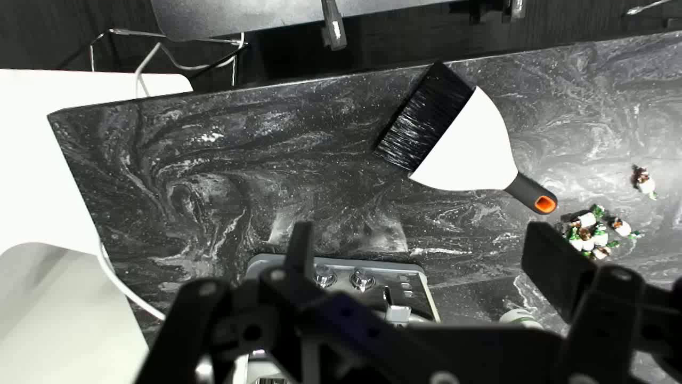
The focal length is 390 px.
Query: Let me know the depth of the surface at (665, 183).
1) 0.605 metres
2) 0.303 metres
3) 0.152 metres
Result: 1
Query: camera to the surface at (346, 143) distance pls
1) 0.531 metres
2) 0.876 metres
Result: 1
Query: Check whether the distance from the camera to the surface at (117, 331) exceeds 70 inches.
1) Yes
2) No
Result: 2
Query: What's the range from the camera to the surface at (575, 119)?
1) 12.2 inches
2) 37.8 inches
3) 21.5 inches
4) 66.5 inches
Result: 3
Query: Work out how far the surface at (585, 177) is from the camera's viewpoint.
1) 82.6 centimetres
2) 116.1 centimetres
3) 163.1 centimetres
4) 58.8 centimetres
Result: 4
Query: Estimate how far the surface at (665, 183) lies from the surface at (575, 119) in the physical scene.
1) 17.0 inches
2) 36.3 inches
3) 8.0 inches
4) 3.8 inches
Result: 3
